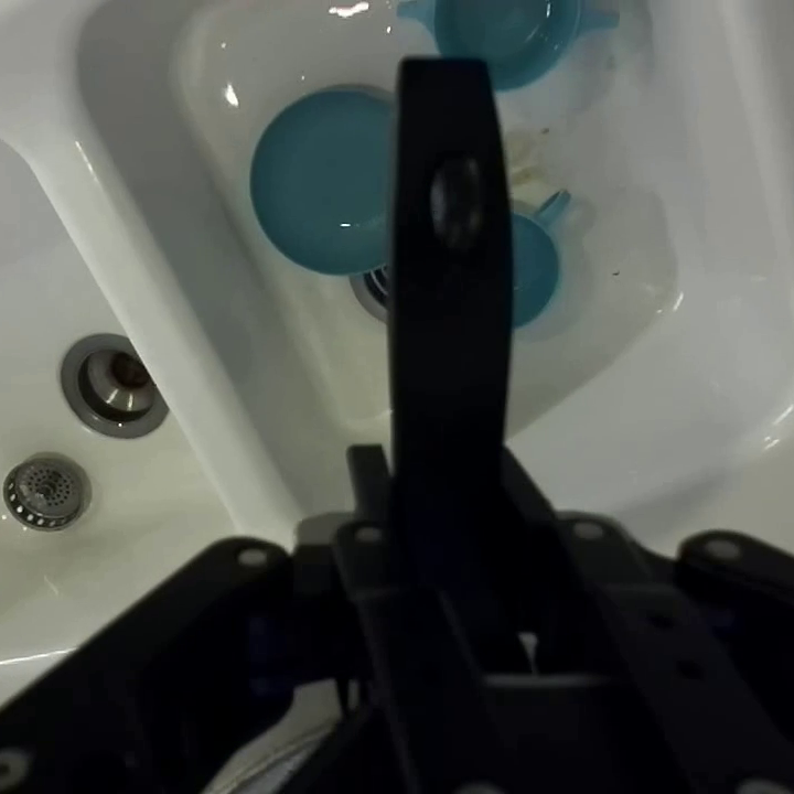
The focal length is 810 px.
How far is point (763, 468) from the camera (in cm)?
51.8
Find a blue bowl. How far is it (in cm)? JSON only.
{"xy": [321, 163], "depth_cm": 65.6}
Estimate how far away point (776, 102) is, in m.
0.424
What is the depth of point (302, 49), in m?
0.624
